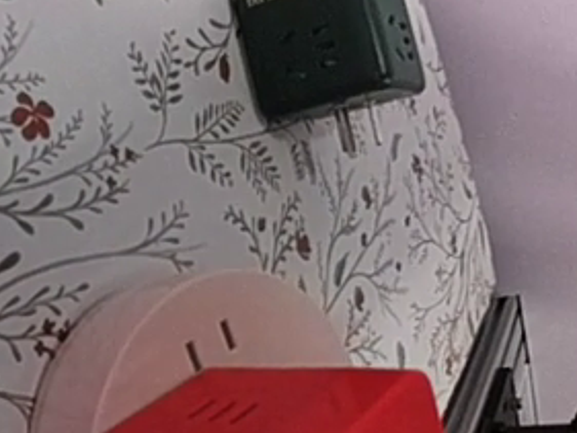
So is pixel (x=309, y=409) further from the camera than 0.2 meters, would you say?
No
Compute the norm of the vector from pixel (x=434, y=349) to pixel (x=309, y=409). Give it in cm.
31.8 centimeters
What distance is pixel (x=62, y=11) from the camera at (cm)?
19.0 centimeters
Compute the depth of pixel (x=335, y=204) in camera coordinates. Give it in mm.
327 millimeters
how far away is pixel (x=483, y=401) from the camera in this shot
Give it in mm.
503 millimeters
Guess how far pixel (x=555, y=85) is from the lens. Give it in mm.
587 millimeters
